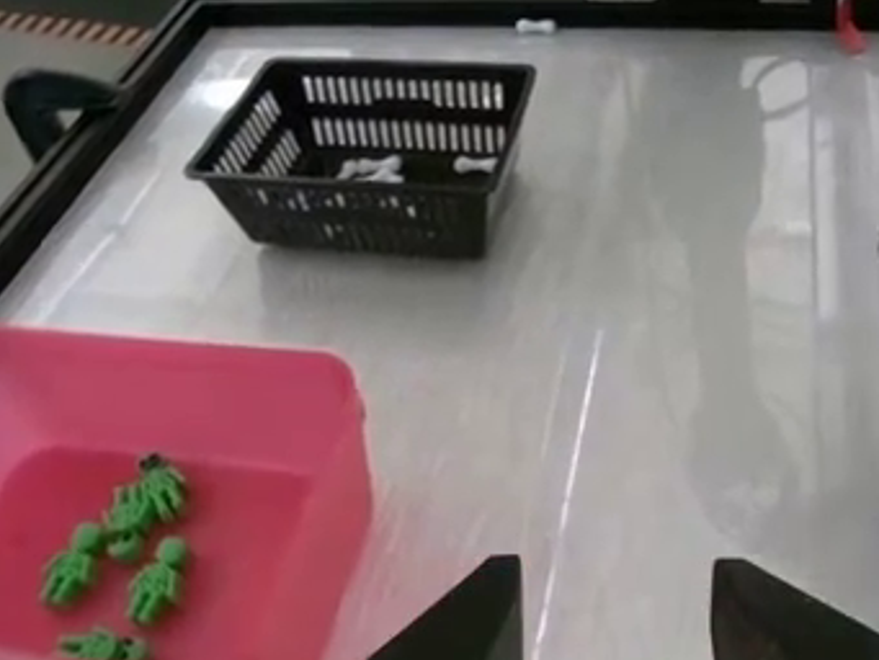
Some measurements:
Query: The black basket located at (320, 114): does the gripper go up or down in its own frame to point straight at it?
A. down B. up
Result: B. up
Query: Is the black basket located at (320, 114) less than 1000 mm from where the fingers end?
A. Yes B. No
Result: A. Yes
